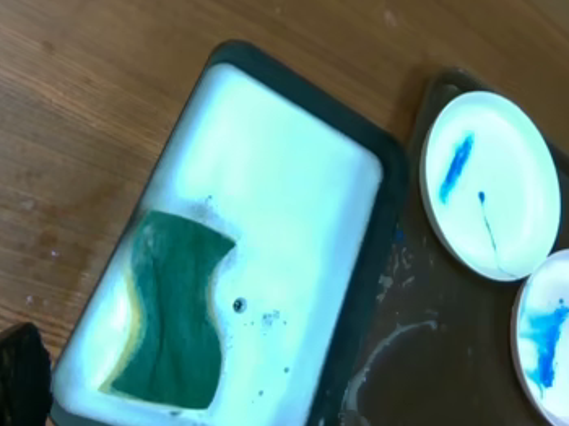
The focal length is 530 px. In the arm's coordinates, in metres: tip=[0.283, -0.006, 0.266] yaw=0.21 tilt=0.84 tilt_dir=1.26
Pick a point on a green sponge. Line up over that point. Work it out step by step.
Green sponge: pixel (169, 365)
Where the gripper would land: (95, 308)
Offset right in the picture ≈ 0.049 m
Offset up in the picture ≈ -0.036 m
Picture right, in the arm's axes = (cos(yaw), sin(yaw)) = (cos(0.21), sin(0.21)) = (0.978, 0.208)
Picture up, in the arm's axes = (-sin(yaw), cos(yaw)) = (-0.208, 0.978)
Move = offset right × picture right + offset up × picture up = 0.049 × (0.978, 0.208) + (-0.036) × (-0.208, 0.978) = (0.055, -0.025) m
Target = tip + move = (0.283, -0.006) + (0.055, -0.025) = (0.338, -0.031) m
Distance to move = √(0.055² + (-0.025)²) = 0.060 m
Lined up before the move (within 0.02 m)? 0.060 ≥ 0.02, so no
